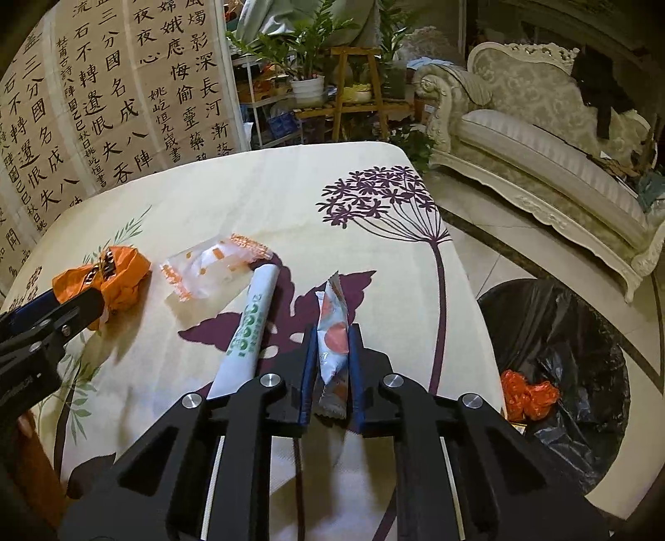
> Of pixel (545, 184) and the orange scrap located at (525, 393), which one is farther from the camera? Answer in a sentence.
Given the orange scrap located at (525, 393) and pixel (545, 184), the farther one from the lens is pixel (545, 184).
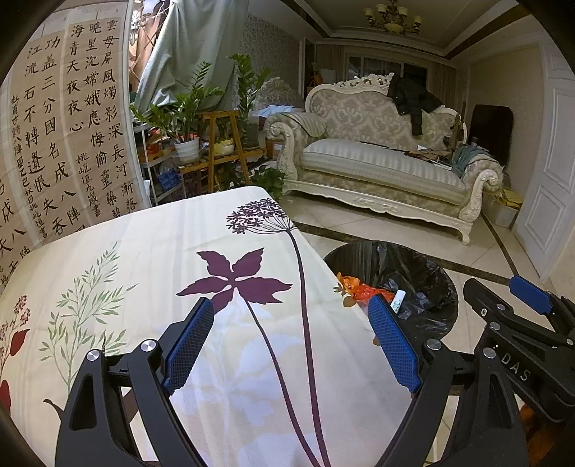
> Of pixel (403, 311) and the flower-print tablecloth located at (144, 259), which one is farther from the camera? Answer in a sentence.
Given the flower-print tablecloth located at (144, 259) and pixel (403, 311), the farther one from the lens is pixel (403, 311).
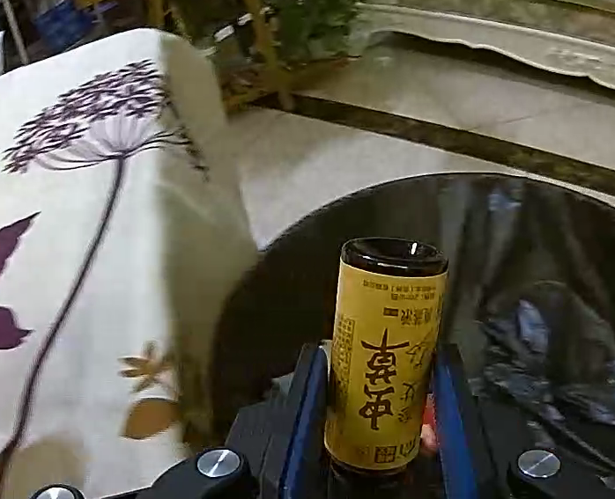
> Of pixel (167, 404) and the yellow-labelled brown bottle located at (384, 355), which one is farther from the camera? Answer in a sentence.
Given the yellow-labelled brown bottle located at (384, 355) and pixel (167, 404), the farther one from the lens is pixel (167, 404).
